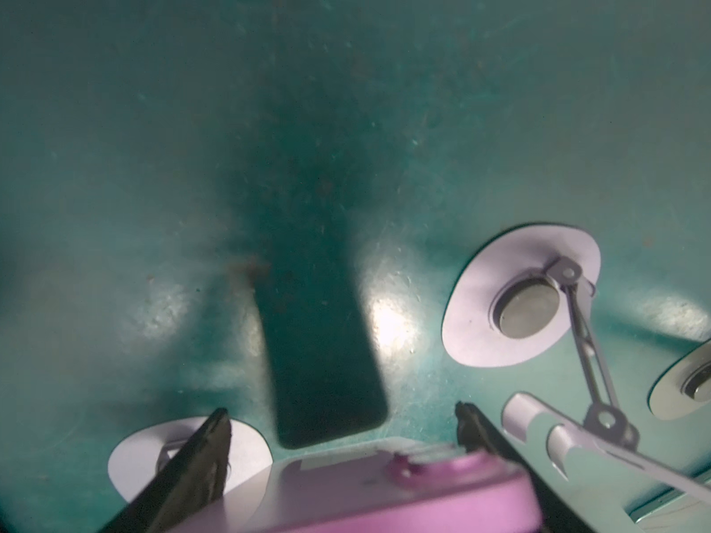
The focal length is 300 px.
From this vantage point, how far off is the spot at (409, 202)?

I'd estimate 12.0 centimetres.

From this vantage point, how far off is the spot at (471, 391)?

I'd estimate 18.6 centimetres.

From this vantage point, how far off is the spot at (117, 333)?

I'd estimate 11.7 centimetres.

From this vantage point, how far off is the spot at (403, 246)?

I'd estimate 12.9 centimetres.

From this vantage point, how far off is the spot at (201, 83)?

I'd estimate 8.6 centimetres.

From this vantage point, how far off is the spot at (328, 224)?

I'd estimate 11.7 centimetres.

